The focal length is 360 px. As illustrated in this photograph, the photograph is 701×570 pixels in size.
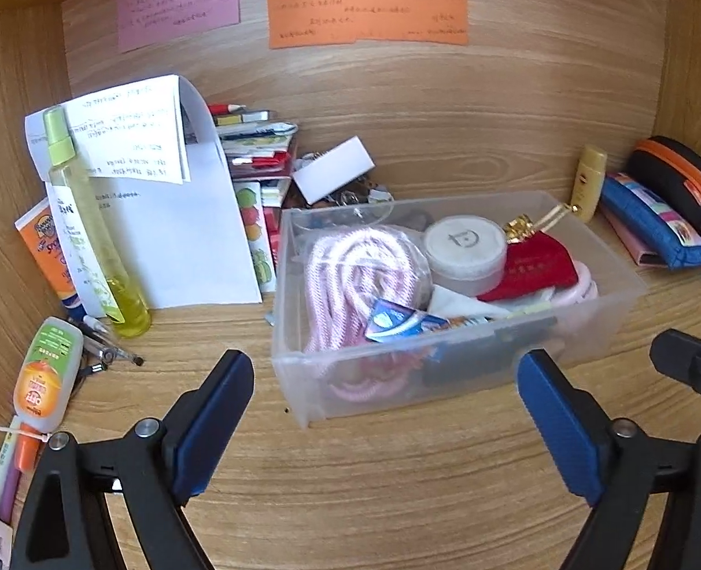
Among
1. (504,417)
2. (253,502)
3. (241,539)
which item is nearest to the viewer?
(241,539)

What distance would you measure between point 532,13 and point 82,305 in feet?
1.928

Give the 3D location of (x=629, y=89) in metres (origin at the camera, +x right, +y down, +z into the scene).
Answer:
(0.372, -0.260, 0.313)

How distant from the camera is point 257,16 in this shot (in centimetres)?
27.3

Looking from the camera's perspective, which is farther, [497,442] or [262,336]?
[262,336]

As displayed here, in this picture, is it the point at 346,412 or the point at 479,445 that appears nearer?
the point at 479,445

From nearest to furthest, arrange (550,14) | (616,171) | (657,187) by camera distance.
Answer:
(550,14), (657,187), (616,171)

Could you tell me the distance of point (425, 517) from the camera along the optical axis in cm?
17.0

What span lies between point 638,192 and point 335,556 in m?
0.471

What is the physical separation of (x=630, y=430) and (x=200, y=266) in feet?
1.049

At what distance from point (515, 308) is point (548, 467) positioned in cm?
11.3

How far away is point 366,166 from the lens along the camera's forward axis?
1.023 ft

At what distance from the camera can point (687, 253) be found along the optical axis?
24.8 cm

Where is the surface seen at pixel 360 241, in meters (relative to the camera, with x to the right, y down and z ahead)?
(0.007, -0.029, 0.235)

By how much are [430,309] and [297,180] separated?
0.172 m

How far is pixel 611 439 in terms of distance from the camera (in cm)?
5.9

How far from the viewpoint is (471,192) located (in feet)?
1.351

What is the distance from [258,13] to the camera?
0.271 meters

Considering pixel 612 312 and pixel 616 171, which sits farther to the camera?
pixel 616 171

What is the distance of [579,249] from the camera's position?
0.872 feet

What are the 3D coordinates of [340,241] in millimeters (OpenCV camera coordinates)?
(-7, -29, 237)

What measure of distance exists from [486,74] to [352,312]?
0.303 metres

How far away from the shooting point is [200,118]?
20.8 cm
